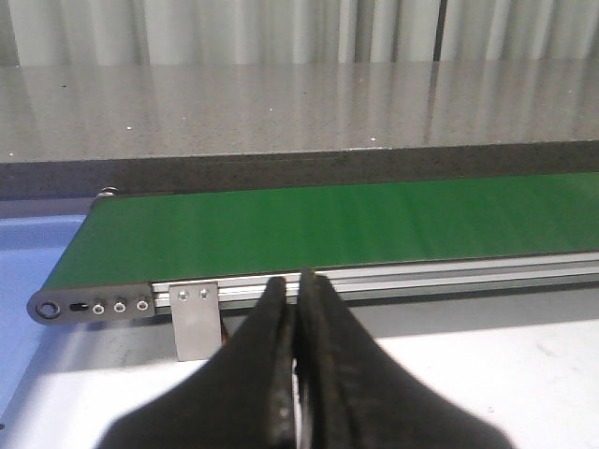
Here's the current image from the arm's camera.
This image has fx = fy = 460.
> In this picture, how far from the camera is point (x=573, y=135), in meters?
approx. 0.560 meters
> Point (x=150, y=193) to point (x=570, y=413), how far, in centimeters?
approx. 41.3 centimeters
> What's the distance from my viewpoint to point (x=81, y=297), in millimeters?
approx. 315 millimeters
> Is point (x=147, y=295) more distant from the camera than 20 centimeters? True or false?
true
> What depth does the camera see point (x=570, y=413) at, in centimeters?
approx. 30.8 centimeters
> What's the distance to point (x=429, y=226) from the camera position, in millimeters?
approx. 398 millimeters
